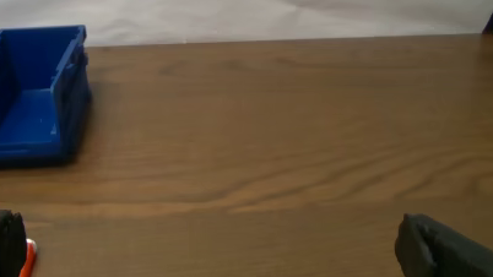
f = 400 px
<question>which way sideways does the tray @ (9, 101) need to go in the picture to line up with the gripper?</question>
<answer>Right.</answer>
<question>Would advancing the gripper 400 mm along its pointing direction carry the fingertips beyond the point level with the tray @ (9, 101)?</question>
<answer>Yes.</answer>
